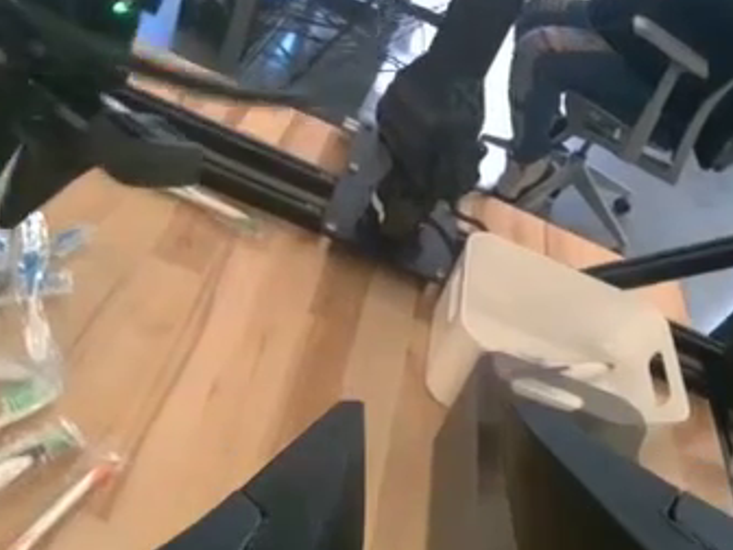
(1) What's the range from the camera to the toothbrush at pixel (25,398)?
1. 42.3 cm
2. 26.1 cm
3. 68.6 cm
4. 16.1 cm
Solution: 1. 42.3 cm
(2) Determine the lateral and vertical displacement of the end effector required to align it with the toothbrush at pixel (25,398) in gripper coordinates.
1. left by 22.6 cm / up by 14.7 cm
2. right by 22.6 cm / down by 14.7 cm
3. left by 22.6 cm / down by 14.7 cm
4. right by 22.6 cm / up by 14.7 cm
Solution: 3. left by 22.6 cm / down by 14.7 cm
